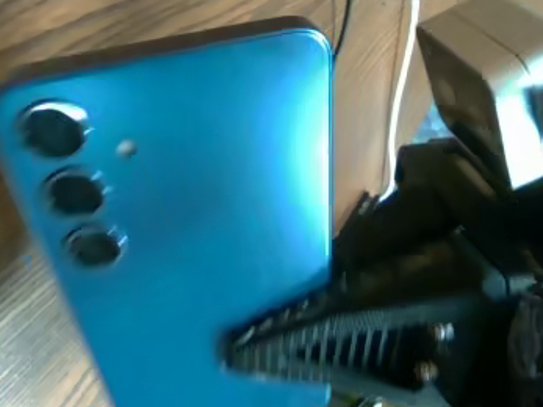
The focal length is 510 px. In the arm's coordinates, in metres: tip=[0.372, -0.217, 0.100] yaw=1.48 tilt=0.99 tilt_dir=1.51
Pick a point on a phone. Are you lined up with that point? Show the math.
Phone: pixel (160, 136)
Where the gripper would land, going straight down: (60, 233)
Error right in the image ≈ 0.016 m
Error up in the image ≈ 0.024 m
Image right, in the arm's axes = (cos(yaw), sin(yaw)) = (cos(1.48), sin(1.48)) = (0.091, 0.996)
Image up, in the arm's axes = (-sin(yaw), cos(yaw)) = (-0.996, 0.091)
Move = error right × image right + error up × image up = 0.016 × (0.091, 0.996) + 0.024 × (-0.996, 0.091) = (-0.022, 0.018) m
New position = tip + move = (0.372, -0.217) + (-0.022, 0.018) = (0.350, -0.199) m
Length of the move = √((-0.022)² + 0.018²) = 0.028 m
Lined up (within 0.02 m)? 0.028 ≥ 0.02, so no
